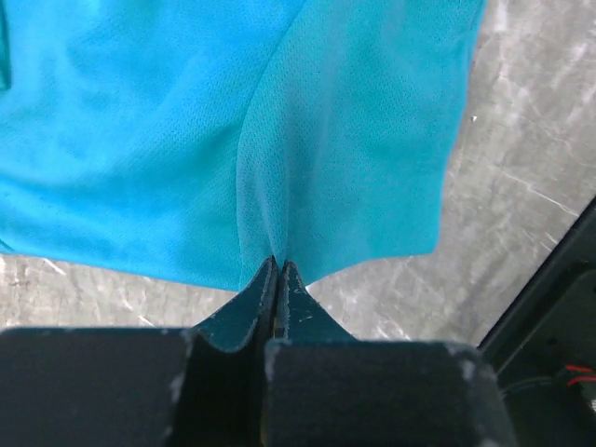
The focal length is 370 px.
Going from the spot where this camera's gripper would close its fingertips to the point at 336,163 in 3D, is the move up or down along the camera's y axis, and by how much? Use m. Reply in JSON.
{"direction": "up", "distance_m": 0.047}

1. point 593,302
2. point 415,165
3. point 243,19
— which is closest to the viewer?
point 243,19

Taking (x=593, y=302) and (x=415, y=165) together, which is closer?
(x=415, y=165)

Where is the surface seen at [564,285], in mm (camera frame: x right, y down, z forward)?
(154, 34, 207)

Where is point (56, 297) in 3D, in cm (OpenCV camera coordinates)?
(-14.4, 4.3, 21.6)

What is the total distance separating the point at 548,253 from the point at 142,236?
0.223m

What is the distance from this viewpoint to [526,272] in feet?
0.682

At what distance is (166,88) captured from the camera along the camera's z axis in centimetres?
16.5

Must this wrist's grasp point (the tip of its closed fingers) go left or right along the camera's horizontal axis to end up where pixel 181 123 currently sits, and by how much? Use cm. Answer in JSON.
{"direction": "left", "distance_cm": 4.6}

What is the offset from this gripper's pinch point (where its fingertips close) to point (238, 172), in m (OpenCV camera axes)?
(-0.021, -0.042, 0.019)

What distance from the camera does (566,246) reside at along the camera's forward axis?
0.200m

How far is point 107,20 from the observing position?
154 millimetres

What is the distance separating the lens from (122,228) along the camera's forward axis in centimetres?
18.9

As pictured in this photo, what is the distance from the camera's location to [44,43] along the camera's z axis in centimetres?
16.0

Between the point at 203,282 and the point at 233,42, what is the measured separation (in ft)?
0.397

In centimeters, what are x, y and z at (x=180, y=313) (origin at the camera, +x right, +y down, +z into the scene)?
(-7.0, 5.3, 22.0)

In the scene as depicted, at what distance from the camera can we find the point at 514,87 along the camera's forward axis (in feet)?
0.555

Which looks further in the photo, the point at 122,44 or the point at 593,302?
the point at 593,302

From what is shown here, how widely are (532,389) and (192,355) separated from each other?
0.247 m

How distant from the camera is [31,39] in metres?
0.160

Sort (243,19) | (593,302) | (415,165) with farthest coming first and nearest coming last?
(593,302) > (415,165) > (243,19)

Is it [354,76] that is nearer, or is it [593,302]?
[354,76]

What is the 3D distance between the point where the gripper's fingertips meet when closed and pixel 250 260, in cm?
3.4

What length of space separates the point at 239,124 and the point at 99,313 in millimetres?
147

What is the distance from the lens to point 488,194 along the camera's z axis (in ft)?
0.622

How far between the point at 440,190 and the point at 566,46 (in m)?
0.082

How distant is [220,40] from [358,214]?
0.337ft
